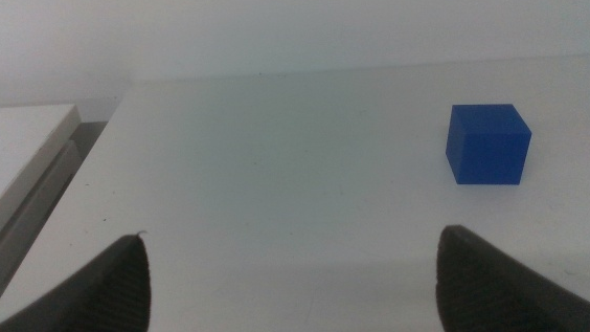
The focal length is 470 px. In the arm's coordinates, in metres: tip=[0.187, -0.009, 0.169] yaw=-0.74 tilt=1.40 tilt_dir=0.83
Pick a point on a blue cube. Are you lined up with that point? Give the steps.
Blue cube: pixel (486, 144)
Where the gripper would land, going straight down: below the image
Offset right in the image ~ 0.162 m
Offset up in the image ~ 0.240 m
Image right, in the arm's axes = (cos(yaw), sin(yaw)) = (cos(-0.74), sin(-0.74)) = (0.738, -0.674)
Image up, in the arm's axes = (-sin(yaw), cos(yaw)) = (0.674, 0.738)
Move = offset right * image right + offset up * image up = 0.162 * (0.738, -0.674) + 0.240 * (0.674, 0.738) = (0.281, 0.068) m
Target = tip + move = (0.187, -0.009) + (0.281, 0.068) = (0.468, 0.059) m
Distance to move = sqrt(0.281**2 + 0.068**2) = 0.289 m
Lined up (within 0.02 m)? 0.289 >= 0.02, so no
